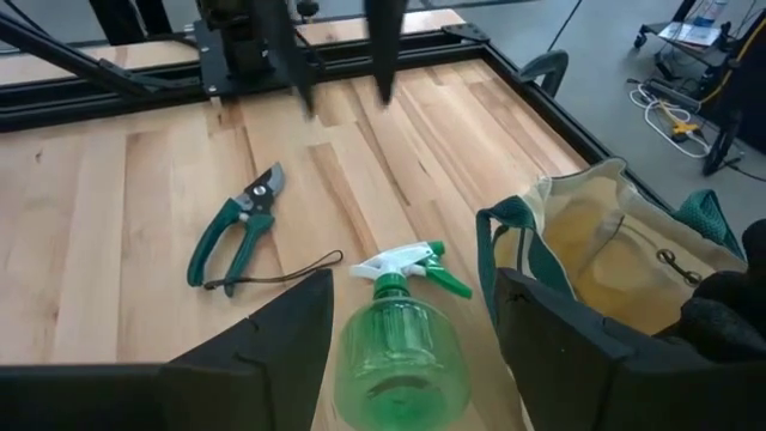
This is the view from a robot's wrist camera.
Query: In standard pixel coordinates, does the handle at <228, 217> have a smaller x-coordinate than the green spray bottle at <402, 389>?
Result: Yes.
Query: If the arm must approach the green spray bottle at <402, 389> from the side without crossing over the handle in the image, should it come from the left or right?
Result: Right.
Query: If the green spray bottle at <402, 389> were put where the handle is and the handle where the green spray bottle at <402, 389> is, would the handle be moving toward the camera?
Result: Yes.
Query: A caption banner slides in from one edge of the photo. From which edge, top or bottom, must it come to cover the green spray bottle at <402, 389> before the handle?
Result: Bottom.
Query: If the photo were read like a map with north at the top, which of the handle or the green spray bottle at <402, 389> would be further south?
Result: The green spray bottle.
